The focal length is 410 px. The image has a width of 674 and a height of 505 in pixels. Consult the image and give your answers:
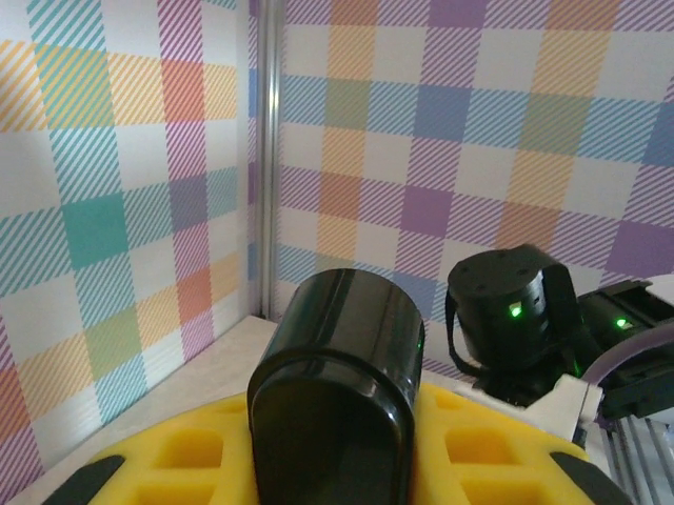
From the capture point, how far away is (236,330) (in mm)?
885

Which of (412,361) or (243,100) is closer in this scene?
(412,361)

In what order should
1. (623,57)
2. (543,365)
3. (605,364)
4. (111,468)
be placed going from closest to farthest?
(111,468)
(605,364)
(543,365)
(623,57)

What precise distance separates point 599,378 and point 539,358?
0.033 meters

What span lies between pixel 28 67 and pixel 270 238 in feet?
1.778

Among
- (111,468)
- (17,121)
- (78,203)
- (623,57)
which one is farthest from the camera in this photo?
(623,57)

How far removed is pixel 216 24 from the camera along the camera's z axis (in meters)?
0.669

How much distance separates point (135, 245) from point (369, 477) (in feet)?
2.052

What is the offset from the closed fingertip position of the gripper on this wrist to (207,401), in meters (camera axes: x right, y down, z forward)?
(-0.205, 0.210, 0.591)

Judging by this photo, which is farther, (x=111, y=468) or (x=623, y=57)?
(x=623, y=57)

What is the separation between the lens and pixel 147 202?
0.619 meters

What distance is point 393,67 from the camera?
2.361 feet

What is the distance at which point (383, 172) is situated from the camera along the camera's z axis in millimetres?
786

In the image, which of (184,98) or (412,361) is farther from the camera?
(184,98)

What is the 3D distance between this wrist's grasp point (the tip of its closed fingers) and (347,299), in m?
0.031

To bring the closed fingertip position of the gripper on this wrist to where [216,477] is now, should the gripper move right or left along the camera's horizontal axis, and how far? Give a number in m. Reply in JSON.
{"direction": "left", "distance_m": 0.017}

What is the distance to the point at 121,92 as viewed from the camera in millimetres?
538

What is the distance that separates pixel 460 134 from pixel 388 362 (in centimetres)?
71.2

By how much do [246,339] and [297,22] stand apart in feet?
2.050

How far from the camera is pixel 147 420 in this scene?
25.00 inches

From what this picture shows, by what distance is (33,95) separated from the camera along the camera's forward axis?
1.450ft

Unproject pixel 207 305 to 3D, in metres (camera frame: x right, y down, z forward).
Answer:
(-0.241, 0.101, 0.809)

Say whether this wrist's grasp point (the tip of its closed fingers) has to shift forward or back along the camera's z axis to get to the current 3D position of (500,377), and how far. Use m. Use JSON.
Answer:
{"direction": "forward", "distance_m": 0.176}

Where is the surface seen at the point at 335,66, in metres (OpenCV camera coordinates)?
(0.008, -0.345, 0.760)

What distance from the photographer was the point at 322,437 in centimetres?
6.5

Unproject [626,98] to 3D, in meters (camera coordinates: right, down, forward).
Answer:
(0.434, -0.229, 0.602)

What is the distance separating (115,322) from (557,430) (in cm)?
60.3
